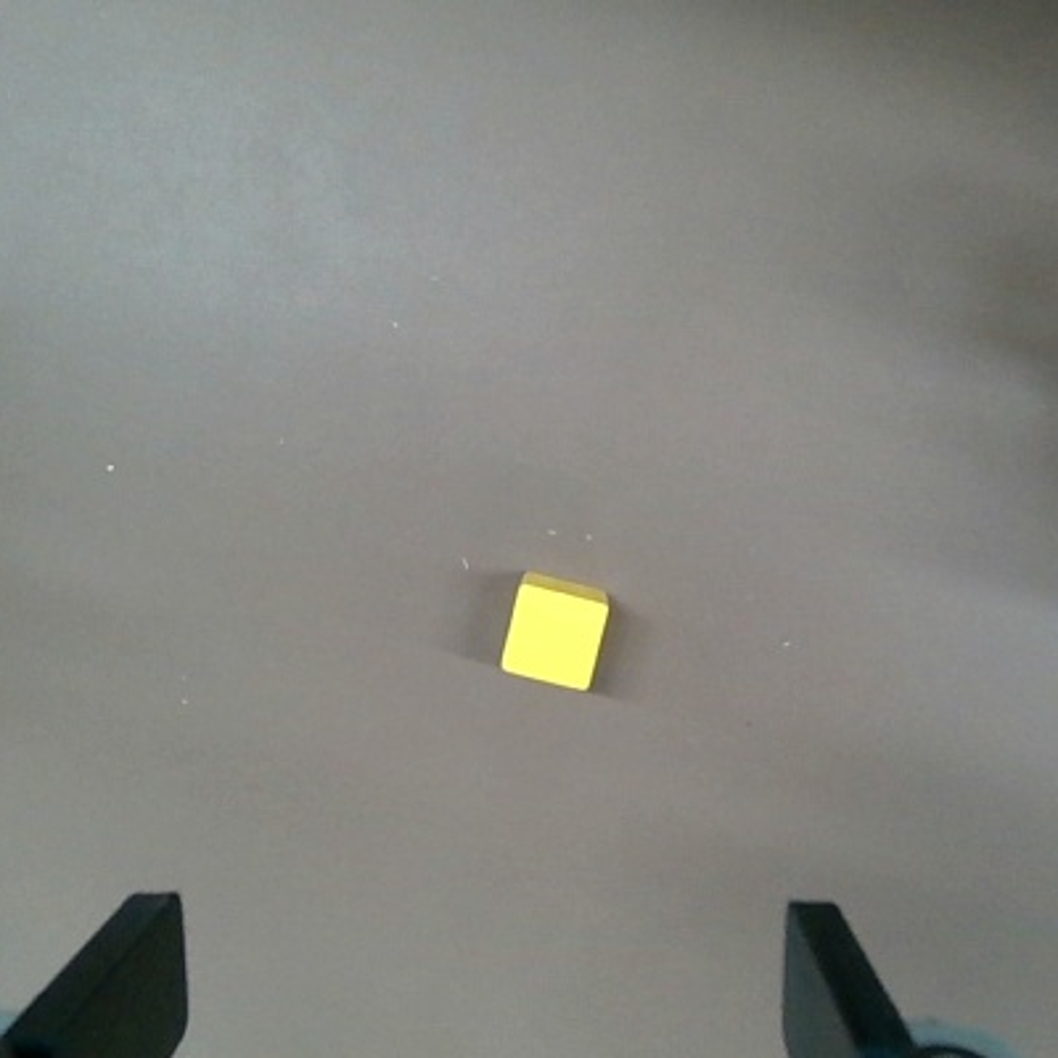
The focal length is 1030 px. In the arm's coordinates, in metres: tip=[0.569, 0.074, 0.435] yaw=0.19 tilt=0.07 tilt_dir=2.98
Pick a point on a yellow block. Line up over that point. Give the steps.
Yellow block: pixel (559, 617)
Spot straight below the gripper: (584, 597)
Offset right in the image ≈ -0.013 m
Offset up in the image ≈ -0.011 m
Image right, in the arm's axes = (cos(yaw), sin(yaw)) = (cos(0.19), sin(0.19)) = (0.982, 0.189)
Image up, in the arm's axes = (-sin(yaw), cos(yaw)) = (-0.189, 0.982)
Move = offset right * image right + offset up * image up = -0.013 * (0.982, 0.189) + (-0.011) * (-0.189, 0.982) = (-0.011, -0.013) m
New position = tip + move = (0.569, 0.074) + (-0.011, -0.013) = (0.558, 0.061) m
Distance to move = sqrt((-0.011)^2 + (-0.013)^2) = 0.017 m
Lined up already (within 0.02 m)? 0.017 < 0.02, so yes
